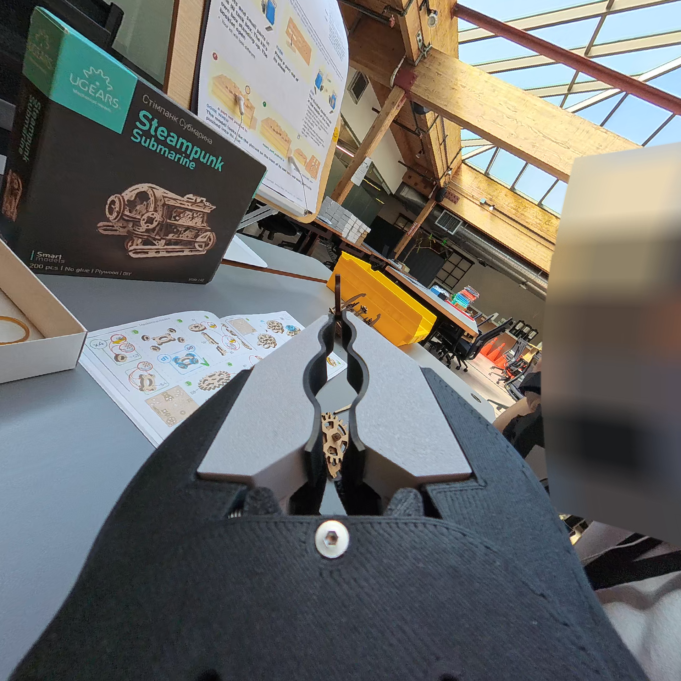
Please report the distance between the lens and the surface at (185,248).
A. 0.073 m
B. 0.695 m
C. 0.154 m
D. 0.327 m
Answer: D
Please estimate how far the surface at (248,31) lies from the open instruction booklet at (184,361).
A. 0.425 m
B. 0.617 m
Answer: A
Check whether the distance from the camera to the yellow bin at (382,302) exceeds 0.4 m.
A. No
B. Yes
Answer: B
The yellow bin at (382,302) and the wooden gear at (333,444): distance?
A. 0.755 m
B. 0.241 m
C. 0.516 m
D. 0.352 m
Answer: C
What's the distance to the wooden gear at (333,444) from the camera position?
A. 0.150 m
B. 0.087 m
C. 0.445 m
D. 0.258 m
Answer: D
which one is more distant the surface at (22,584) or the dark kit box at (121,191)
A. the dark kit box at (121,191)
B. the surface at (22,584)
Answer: A
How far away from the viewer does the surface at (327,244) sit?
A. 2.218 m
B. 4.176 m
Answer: B
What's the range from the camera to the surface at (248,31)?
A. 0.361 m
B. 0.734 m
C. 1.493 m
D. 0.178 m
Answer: A
